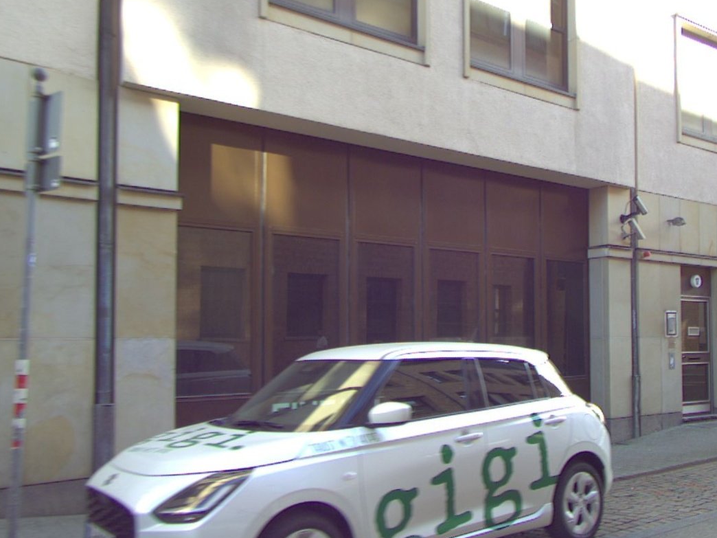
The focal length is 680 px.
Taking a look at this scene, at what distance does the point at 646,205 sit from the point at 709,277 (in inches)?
89.3

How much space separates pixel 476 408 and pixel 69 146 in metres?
4.54

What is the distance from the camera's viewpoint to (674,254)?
1207 centimetres

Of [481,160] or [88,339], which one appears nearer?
[88,339]

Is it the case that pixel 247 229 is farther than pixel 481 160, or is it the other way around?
pixel 481 160

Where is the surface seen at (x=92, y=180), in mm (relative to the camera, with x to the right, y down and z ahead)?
(-2606, -829, 6750)

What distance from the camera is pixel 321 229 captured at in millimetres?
8597

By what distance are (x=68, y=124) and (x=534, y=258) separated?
23.2ft

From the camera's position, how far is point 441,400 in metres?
4.95

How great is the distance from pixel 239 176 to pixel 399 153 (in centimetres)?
246

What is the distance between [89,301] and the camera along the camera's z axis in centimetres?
673

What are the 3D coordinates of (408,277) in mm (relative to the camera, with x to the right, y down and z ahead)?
(699, 122, 9280)

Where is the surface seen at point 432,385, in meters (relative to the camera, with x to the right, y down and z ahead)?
(0.53, 0.81, 4.83)

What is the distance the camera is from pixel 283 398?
4324mm

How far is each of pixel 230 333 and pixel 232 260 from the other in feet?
4.90

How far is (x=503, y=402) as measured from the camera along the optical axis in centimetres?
475

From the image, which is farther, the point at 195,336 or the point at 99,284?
the point at 195,336

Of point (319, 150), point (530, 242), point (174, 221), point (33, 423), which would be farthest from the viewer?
point (530, 242)

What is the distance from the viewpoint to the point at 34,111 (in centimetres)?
479

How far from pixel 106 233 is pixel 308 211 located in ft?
8.28

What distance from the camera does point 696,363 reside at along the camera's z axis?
13041 millimetres

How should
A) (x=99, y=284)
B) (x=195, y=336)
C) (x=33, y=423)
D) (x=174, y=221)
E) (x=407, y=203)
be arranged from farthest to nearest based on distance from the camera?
1. (x=195, y=336)
2. (x=407, y=203)
3. (x=174, y=221)
4. (x=99, y=284)
5. (x=33, y=423)

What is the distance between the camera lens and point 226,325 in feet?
47.4
